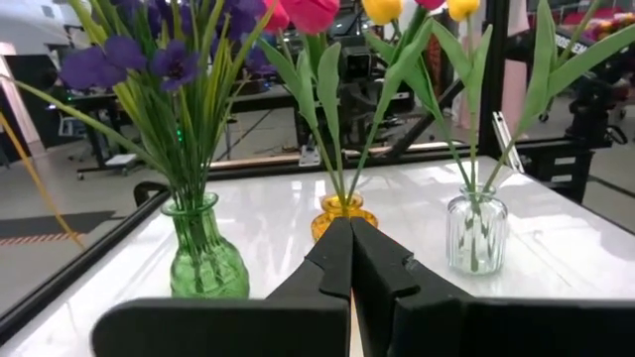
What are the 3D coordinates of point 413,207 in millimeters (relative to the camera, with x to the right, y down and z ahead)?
(157, 44, 544)

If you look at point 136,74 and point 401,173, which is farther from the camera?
point 401,173

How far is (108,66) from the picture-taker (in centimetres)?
16.1

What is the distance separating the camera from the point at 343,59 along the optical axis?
560 mm

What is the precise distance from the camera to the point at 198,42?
0.232 meters

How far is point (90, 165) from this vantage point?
13.900 feet

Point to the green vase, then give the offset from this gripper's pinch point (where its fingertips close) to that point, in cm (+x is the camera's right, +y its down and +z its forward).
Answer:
[203, 260], offset (-11.8, 5.4, 18.7)

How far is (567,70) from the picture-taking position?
26.1cm

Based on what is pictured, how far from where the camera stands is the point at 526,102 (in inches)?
11.54

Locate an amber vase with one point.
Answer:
(342, 212)

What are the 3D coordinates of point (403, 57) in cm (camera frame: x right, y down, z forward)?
(7.4, -11.1, 28.6)

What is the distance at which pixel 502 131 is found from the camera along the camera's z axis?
0.698 m

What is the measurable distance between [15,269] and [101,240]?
2.338m

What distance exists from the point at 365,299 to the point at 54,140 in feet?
21.586

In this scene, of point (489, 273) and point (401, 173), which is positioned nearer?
point (489, 273)

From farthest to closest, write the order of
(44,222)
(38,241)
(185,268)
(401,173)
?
(44,222)
(38,241)
(401,173)
(185,268)

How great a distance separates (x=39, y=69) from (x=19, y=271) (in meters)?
3.798

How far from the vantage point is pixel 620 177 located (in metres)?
2.547

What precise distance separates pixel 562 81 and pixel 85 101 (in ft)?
15.293
